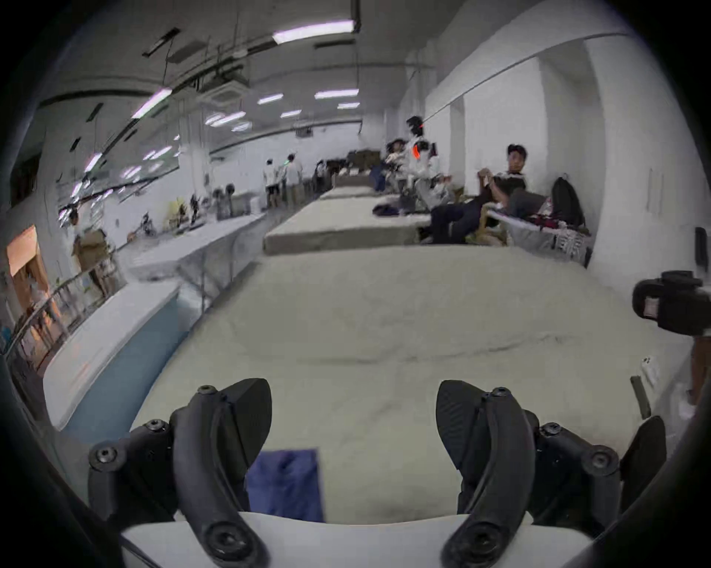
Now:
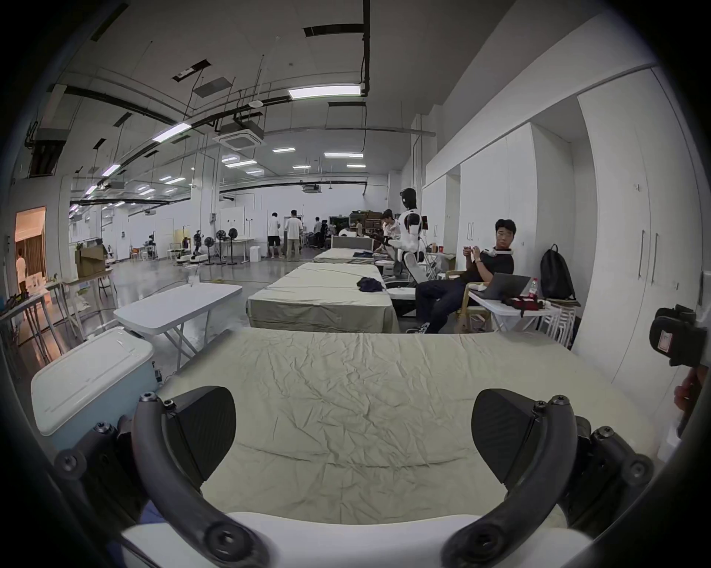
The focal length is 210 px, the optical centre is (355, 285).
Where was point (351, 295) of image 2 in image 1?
[369, 220]
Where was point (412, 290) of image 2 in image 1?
[427, 216]
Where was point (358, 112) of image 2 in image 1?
[348, 50]
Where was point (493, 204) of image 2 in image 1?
[501, 133]
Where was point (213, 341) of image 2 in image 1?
[239, 274]
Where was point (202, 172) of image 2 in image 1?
[188, 136]
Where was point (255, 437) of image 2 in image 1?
[312, 349]
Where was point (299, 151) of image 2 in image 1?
[287, 96]
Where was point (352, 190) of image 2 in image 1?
[347, 131]
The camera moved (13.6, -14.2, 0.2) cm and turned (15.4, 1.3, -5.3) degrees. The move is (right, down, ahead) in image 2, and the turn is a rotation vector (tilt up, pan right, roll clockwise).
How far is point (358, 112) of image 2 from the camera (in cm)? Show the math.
Same point in image 1: (348, 50)
Lens distortion: too large to triangulate
Estimated depth ≈ 522.3 cm
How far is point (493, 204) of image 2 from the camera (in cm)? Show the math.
Same point in image 1: (501, 133)
Lens distortion: too large to triangulate
Estimated depth ≈ 210.1 cm
